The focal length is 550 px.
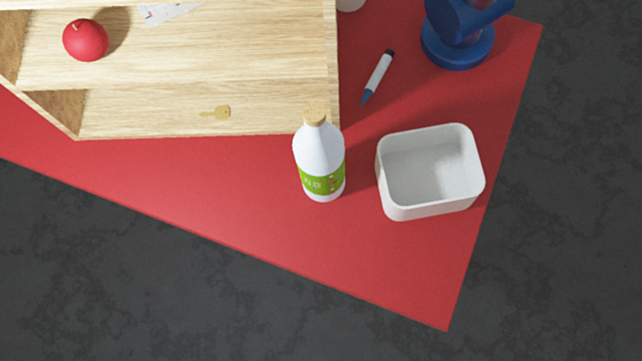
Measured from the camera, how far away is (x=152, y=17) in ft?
2.719

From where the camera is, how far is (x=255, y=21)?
33.19 inches

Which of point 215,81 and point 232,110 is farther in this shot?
point 232,110

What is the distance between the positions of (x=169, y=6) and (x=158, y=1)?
204 mm

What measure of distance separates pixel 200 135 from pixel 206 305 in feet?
3.056

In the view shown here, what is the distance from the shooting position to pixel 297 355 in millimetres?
1740

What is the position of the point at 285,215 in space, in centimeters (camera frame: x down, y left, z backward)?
(6.1, 6.3, -97.3)

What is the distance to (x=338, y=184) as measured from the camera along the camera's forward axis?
0.915 metres

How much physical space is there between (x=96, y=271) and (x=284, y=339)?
2.196ft

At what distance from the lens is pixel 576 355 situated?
1.699 metres

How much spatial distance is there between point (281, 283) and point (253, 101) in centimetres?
92.1

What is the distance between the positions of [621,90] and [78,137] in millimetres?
1810

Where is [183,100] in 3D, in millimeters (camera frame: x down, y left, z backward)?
(-150, 257, -1033)

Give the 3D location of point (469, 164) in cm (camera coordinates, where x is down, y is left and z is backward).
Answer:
(-2.8, -25.7, -94.7)

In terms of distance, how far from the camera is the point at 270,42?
0.831m

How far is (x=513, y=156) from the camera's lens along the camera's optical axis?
6.239ft

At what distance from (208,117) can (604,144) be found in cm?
148.8

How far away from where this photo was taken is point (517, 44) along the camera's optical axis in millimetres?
1052

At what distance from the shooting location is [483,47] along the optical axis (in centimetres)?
101.5
